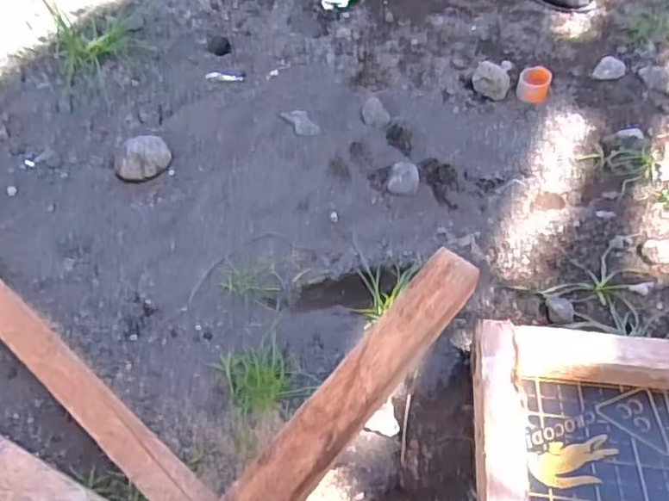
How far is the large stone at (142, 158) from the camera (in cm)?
105.8
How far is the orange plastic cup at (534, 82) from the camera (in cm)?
128.4
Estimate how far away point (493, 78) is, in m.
1.270
